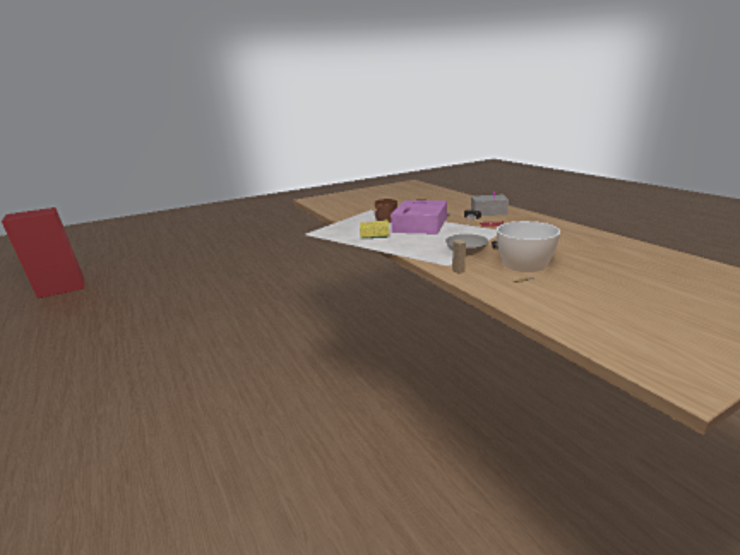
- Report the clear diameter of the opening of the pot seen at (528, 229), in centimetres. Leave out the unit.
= 15
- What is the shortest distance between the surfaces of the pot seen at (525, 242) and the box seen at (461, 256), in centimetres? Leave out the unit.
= 9
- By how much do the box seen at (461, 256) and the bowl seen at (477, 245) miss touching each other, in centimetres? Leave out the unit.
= 7
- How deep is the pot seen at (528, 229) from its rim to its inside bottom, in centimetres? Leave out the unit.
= 9
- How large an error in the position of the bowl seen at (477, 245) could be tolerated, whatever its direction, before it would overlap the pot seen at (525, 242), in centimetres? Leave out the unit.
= 5
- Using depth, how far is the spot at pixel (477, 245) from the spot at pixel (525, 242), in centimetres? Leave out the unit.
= 23
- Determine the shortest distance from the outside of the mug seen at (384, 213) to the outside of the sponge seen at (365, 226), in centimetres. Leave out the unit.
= 8
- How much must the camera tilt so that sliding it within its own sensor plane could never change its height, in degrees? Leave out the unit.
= 67
